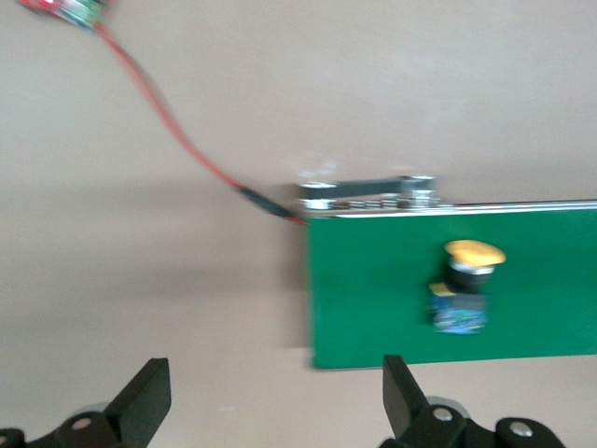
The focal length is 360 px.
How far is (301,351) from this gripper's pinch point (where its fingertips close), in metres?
0.27

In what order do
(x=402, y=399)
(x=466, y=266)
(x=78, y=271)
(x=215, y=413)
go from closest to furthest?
(x=402, y=399) < (x=466, y=266) < (x=78, y=271) < (x=215, y=413)

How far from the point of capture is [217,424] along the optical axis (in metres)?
0.44

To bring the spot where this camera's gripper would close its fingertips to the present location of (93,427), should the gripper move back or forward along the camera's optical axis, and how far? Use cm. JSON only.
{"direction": "back", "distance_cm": 6.3}

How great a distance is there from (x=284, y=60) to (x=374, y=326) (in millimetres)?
261

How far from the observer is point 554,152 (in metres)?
0.37

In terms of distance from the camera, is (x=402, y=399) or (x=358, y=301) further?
(x=358, y=301)

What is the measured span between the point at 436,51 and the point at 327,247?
21.3cm

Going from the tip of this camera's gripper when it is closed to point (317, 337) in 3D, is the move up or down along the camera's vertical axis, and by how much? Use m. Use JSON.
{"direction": "down", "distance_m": 0.040}

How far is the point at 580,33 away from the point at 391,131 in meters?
0.20

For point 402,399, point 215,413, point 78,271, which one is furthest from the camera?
point 215,413

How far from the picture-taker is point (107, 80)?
33.3 cm

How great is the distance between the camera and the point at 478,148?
0.36m

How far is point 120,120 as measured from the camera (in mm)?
344

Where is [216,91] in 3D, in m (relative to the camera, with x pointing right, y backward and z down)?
(-0.080, -0.341, -0.129)

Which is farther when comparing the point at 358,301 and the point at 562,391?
the point at 562,391

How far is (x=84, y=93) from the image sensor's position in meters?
0.34

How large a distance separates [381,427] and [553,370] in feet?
0.73

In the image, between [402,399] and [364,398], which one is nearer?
[402,399]

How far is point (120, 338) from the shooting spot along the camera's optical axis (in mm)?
405

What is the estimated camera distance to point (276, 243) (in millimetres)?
383

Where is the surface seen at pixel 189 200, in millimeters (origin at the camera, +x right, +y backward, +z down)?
(-113, -367, -28)

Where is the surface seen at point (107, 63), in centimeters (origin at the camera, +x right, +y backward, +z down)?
(-17.8, -33.0, -15.1)

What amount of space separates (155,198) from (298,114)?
0.547 feet

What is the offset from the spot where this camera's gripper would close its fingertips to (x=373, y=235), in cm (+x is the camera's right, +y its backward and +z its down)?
(7.2, -14.8, -5.6)

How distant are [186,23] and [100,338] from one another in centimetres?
34.2

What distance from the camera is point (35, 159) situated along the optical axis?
349mm
